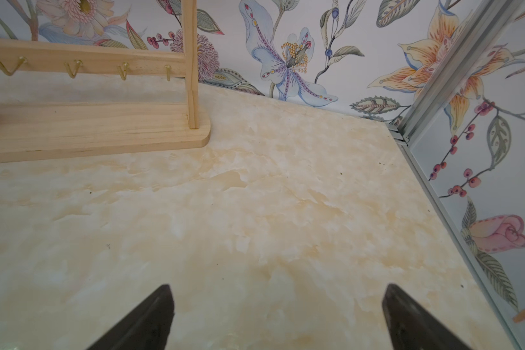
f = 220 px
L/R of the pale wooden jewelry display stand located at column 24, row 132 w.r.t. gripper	Left.
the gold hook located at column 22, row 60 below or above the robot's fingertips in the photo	Above.
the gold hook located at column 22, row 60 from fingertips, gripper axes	Left: 9.0 inches, then up: 3.5 inches, then forward: 5.9 inches.
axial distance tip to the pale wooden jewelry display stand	6.2 inches.
